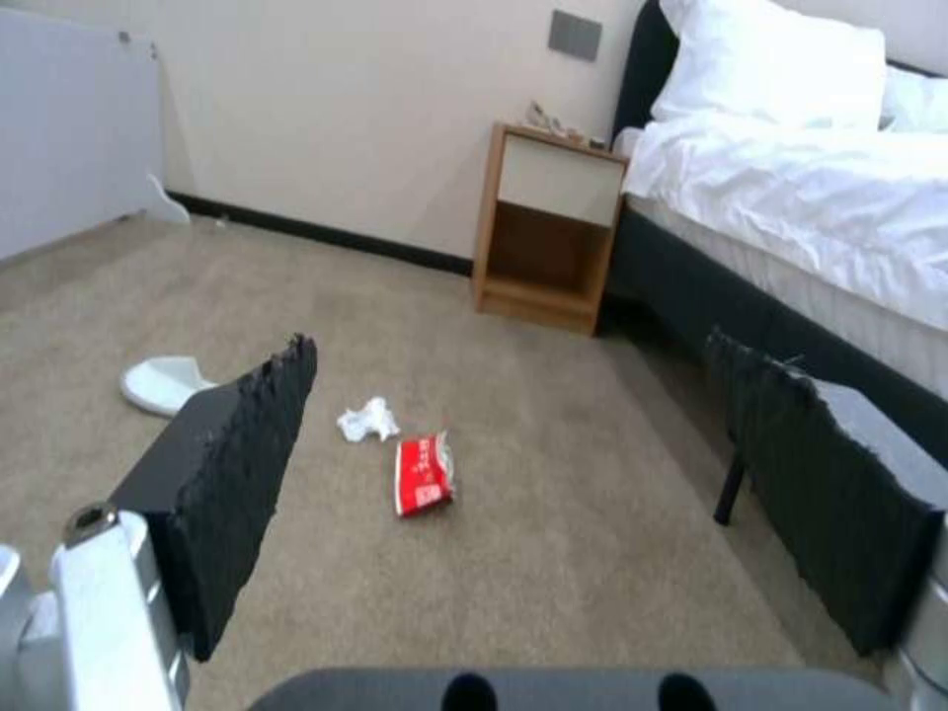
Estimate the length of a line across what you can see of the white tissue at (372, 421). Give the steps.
True size: about 9.4 cm
Endpoints: (344, 435), (391, 413)
Size in pixels = sqrt((391 - 344)^2 + (435 - 413)^2) = 52 px
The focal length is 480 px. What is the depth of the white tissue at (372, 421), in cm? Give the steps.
Distance = focal length * true size / size in pixels = 480 * 9.4 / 52 = 86.8 cm
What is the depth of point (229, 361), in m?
0.996
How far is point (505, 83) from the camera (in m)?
1.673
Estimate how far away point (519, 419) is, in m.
1.070
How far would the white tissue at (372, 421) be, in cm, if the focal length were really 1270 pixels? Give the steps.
Distance = focal length * true size / size in pixels = 1270 * 9.4 / 52 = 229.6 cm
